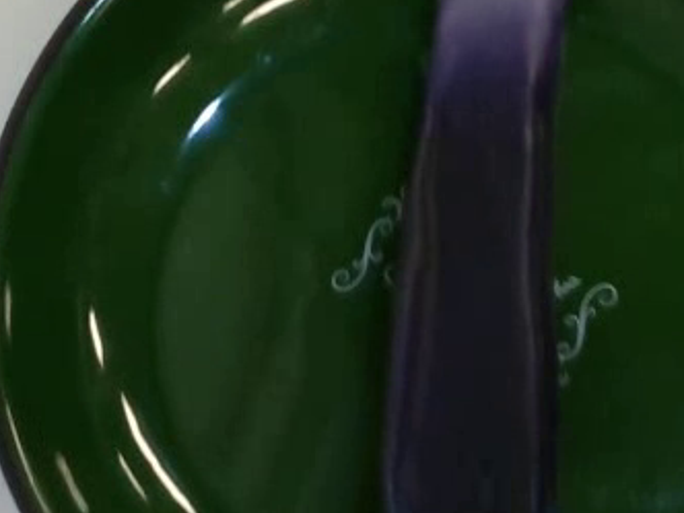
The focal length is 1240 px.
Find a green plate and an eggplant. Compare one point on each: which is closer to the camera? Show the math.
Green plate: pixel (128, 252), depth ≈ 31.7 cm
Eggplant: pixel (474, 353), depth ≈ 26.8 cm
Comparison: 26.8 < 31.7
Closer to the camera: eggplant
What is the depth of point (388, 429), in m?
0.27
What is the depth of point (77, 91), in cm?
30.6
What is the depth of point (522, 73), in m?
0.28
